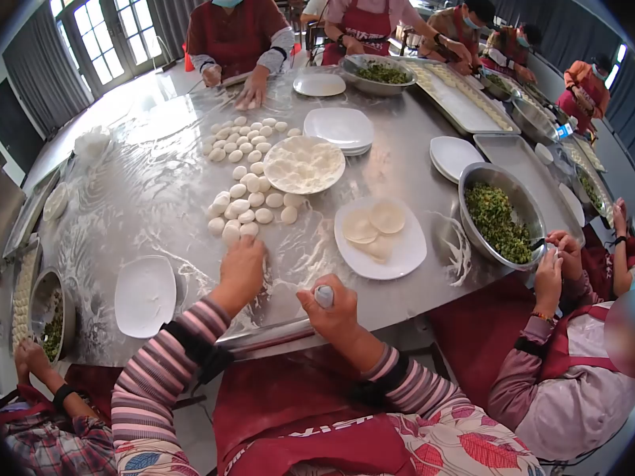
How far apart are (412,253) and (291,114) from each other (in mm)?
535

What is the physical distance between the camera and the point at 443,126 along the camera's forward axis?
72.9cm

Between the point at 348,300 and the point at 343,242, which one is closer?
the point at 348,300

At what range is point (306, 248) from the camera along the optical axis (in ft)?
1.563

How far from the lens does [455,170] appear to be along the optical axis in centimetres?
57.4

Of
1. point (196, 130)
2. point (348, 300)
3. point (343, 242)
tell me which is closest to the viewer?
point (348, 300)

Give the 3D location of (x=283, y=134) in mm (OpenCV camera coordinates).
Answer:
(-96, -291, 637)

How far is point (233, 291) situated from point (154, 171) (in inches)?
20.76

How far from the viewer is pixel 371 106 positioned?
2.366 ft

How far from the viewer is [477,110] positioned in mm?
783

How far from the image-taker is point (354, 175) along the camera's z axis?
22.61 inches

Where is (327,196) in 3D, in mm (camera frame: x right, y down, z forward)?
(23, -93, 539)

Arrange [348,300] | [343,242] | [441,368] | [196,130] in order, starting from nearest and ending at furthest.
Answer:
[348,300]
[343,242]
[441,368]
[196,130]

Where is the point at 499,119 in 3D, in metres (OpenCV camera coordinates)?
(0.789, -0.518, 0.745)

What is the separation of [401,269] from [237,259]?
0.301 metres

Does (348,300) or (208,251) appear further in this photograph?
(208,251)

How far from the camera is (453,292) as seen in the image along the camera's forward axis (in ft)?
1.460

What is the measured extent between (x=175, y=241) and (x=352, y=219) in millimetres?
392

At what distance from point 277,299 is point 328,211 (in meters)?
0.209

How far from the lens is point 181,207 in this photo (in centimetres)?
52.5

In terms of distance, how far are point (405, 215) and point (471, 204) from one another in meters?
0.178

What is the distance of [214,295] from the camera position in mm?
325
